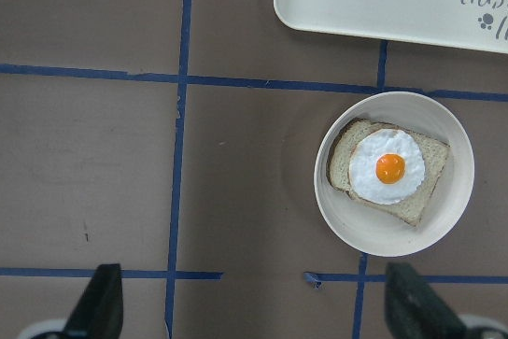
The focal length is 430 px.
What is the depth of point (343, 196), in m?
0.533
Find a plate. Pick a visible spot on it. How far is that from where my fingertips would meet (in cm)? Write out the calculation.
Where the fingertips would meet: at (249, 274), depth ≈ 16.0 cm
Plate: at (370, 230), depth ≈ 53.6 cm
Ahead = object depth - fingertip depth = 53.6 - 16.0 = 37.6 cm
Right of the fingertips ≈ 17.7 cm
Down from the fingertips ≈ 8.2 cm
Straight-line distance = √(ahead² + right² + down²) = √(37.6² + 17.7² + 8.2²) = 42.4 cm
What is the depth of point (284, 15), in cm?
50.9
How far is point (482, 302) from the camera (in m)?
0.569
